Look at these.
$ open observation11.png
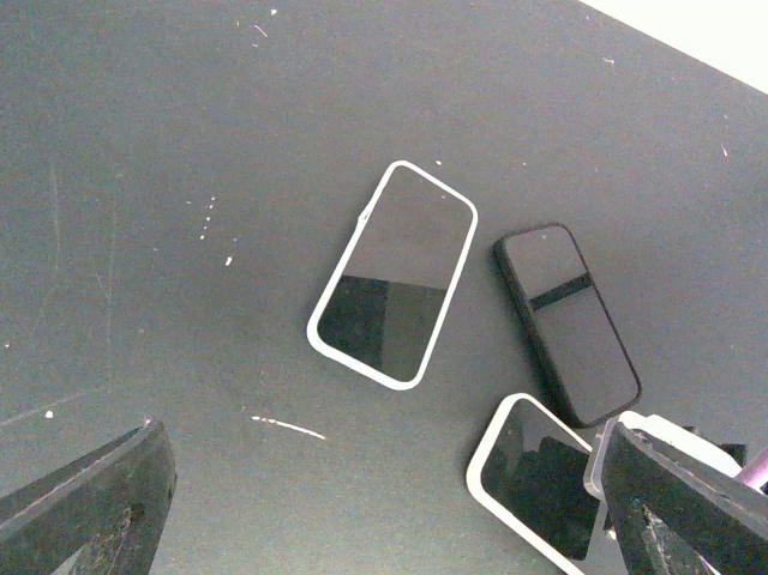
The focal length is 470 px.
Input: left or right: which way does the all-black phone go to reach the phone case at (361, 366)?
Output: left
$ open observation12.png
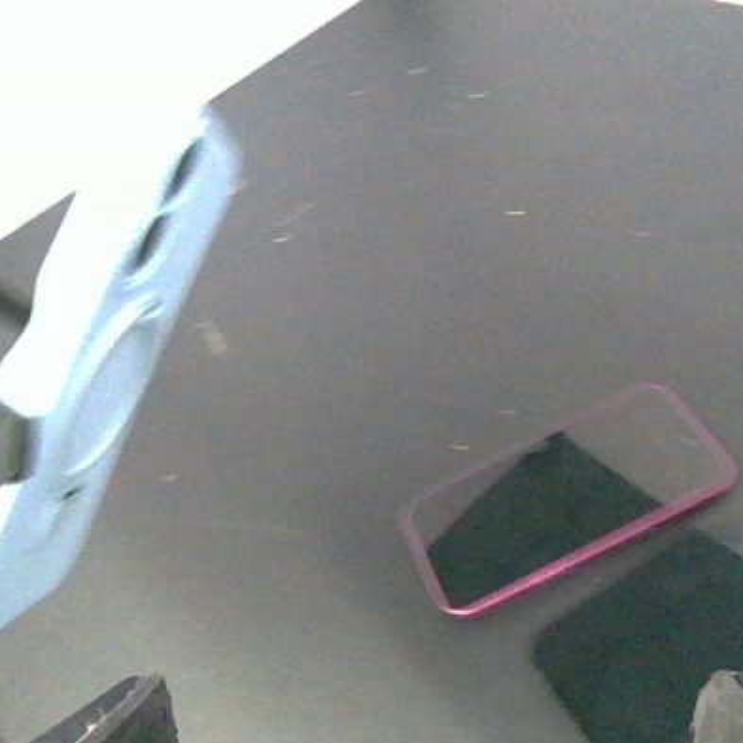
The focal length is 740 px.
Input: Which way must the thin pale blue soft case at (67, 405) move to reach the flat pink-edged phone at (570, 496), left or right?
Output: right
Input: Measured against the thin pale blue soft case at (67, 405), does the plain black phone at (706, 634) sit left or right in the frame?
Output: right
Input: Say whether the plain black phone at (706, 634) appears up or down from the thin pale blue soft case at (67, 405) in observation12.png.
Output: down
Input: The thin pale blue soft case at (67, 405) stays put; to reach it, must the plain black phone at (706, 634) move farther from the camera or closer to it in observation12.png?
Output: closer
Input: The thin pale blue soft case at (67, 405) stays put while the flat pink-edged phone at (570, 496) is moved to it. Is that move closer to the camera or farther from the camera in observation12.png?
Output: closer
